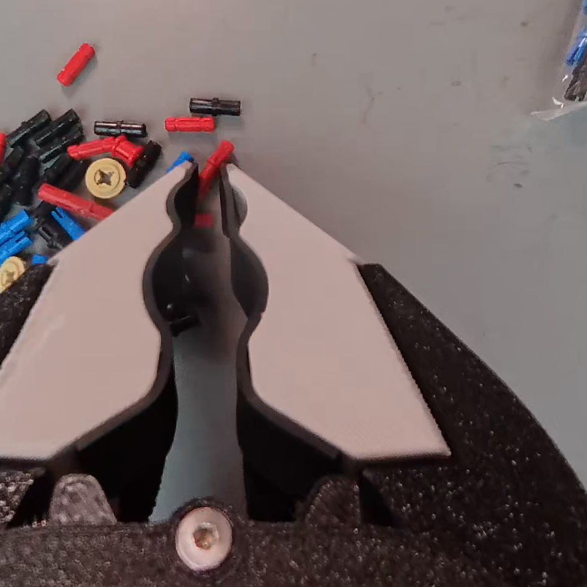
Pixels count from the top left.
As seen in the photo, which lies farther from the camera: pixel column 17, row 541 or pixel column 547, row 96?
A: pixel column 17, row 541
B: pixel column 547, row 96
=> B: pixel column 547, row 96
As seen in the photo, which lies farther from the camera: pixel column 37, row 505 or pixel column 285, row 107?
A: pixel column 37, row 505
B: pixel column 285, row 107
=> B: pixel column 285, row 107
As seen in the photo, which lies farther from the camera: pixel column 248, row 53 or pixel column 98, row 365?
A: pixel column 248, row 53
B: pixel column 98, row 365
=> A: pixel column 248, row 53
Where along the depth axis is pixel column 570, row 224, counting from the camera?
A: 16.2 cm
B: 8.9 cm
=> A: 16.2 cm
Estimate the real-world distance between pixel column 285, row 107 and pixel column 37, row 505.
A: 122.3 cm
B: 27.3 cm
C: 57.8 cm
D: 12.9 cm
=> D: 12.9 cm
Based on this photo, what's the distance between pixel column 547, row 96 and pixel column 17, row 541?
A: 38.3 cm
B: 11.9 cm
C: 17.5 cm
D: 25.9 cm
=> C: 17.5 cm
